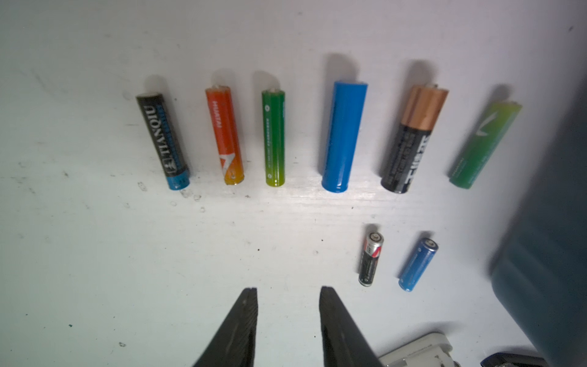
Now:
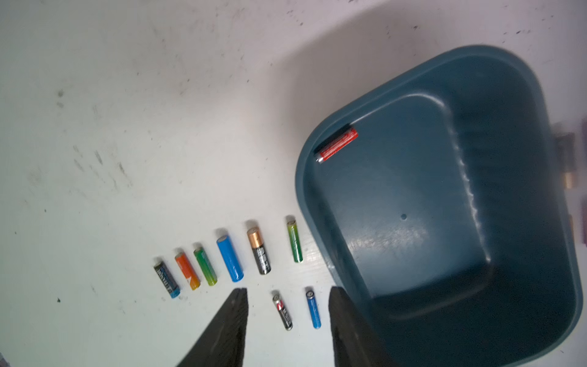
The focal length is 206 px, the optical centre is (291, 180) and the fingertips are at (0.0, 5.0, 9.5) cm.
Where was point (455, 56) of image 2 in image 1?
out of view
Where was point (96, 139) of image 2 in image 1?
out of view
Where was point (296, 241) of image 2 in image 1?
[492, 146]
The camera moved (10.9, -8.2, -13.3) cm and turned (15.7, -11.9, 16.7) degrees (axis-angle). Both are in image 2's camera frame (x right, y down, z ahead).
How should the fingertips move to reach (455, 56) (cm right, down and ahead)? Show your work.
Same point in image 1: out of view, so can't triangulate
Depth ≈ 12.5 cm
Right of the camera ≈ 10.0 cm
Down from the camera ≈ -7.1 cm
From the fingertips = (right, down, depth) - fingertips = (10.0, -7.1, 12.5) - (0.0, 5.0, 9.5) = (10.0, -12.1, 3.0) cm
If I closed now, would that point be between the fingertips? no
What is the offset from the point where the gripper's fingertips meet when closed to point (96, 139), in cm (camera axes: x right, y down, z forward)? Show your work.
Same point in image 1: out of view, so can't triangulate
Depth ≈ 21.1 cm
Right of the camera ≈ -20.1 cm
Down from the camera ≈ -4.0 cm
From the fingertips = (right, down, depth) - fingertips = (-20.1, -4.0, 21.1) - (0.0, 5.0, 9.5) = (-20.1, -9.0, 11.6) cm
If I closed now, would that point be between the fingertips? no
